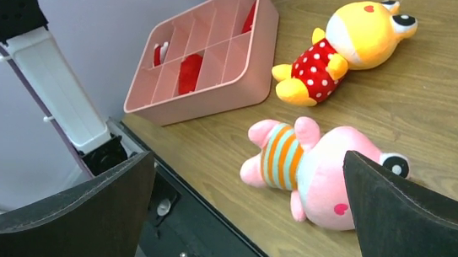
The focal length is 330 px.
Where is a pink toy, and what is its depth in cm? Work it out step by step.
Location: (299, 162)
Endpoints: (313, 222), (334, 128)
Span in the image = √((334 − 313)² + (222 − 128)²) = 96 px
Physical span ≈ 11.0 cm
Depth = focal length × physical span ÷ span in the image = 330 × 11.0 ÷ 96 = 37.8 cm
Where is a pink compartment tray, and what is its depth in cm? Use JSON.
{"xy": [250, 50], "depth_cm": 52.3}
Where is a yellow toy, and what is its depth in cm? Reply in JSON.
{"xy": [364, 33], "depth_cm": 41.7}
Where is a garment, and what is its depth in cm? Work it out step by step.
Location: (310, 66)
Endpoints: (303, 52), (336, 88)
Span in the image = √((336 − 303)² + (88 − 52)²) = 49 px
Physical span ≈ 6.9 cm
Depth = focal length × physical span ÷ span in the image = 330 × 6.9 ÷ 49 = 46.5 cm
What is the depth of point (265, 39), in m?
0.581
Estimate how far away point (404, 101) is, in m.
0.432
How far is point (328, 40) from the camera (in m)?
0.457
